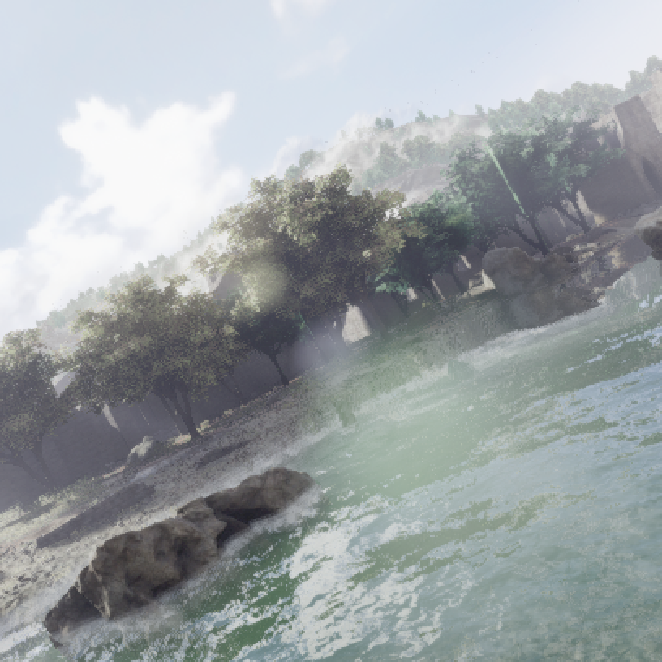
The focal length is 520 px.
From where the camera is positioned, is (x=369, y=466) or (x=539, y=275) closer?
(x=369, y=466)

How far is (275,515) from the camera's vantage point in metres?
11.1

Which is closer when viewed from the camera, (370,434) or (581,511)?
(581,511)

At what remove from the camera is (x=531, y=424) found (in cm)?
1399

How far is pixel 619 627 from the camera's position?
6.25 meters

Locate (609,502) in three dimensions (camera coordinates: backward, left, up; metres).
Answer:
(-8.89, -4.45, -2.76)

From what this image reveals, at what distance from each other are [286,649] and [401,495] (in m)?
5.22

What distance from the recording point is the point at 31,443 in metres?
24.3

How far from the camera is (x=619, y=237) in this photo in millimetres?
43910

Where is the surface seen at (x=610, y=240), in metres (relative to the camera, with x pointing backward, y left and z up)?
(-44.06, -22.56, 7.39)

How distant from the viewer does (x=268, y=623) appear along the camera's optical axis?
9.60 meters

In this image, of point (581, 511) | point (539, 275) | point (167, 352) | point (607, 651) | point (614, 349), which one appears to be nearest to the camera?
point (607, 651)

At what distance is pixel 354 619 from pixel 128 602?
4.01m

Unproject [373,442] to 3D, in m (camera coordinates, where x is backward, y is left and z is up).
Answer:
(-17.67, -1.36, -3.70)

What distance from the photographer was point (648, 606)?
21.1ft

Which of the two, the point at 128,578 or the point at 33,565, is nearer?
the point at 128,578

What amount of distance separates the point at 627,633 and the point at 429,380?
1610 centimetres

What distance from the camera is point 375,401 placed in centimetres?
2160

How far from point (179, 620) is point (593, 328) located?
18.7 m

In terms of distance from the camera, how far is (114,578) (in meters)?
9.10

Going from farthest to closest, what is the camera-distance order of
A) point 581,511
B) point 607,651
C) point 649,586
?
1. point 581,511
2. point 649,586
3. point 607,651

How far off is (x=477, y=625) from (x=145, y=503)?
46.2 feet

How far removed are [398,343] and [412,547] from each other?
22.1 metres
